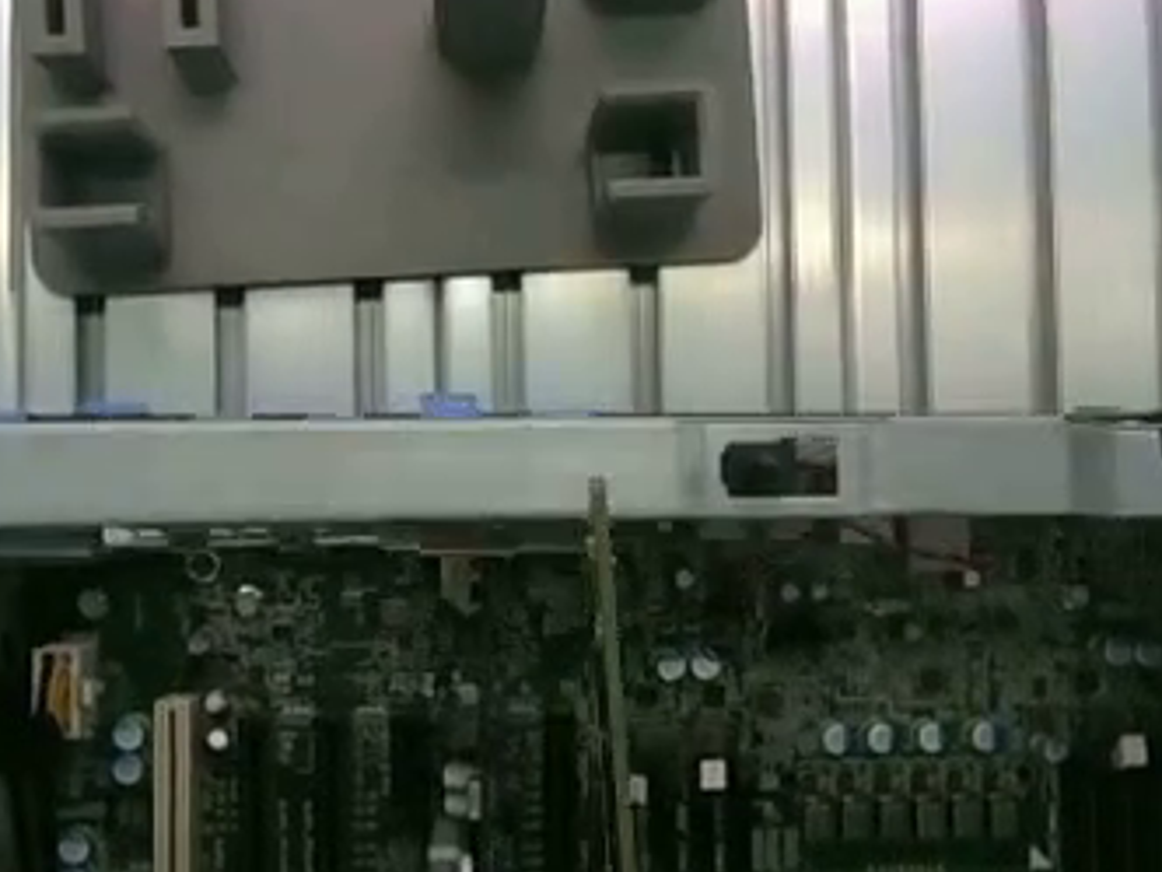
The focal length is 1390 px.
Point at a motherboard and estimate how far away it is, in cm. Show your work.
Position in the image: (337, 866)
Endpoints: (53, 871), (1059, 814)
Size in pixels = √((1059 − 53)² + (871 − 814)²) = 1008 px
True size ≈ 27.4 cm
Distance = focal length × true size ÷ size in pixels = 1390 × 27.4 ÷ 1008 = 37.8 cm
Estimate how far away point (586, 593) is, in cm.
38.1
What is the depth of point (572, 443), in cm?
23.1
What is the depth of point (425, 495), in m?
0.229
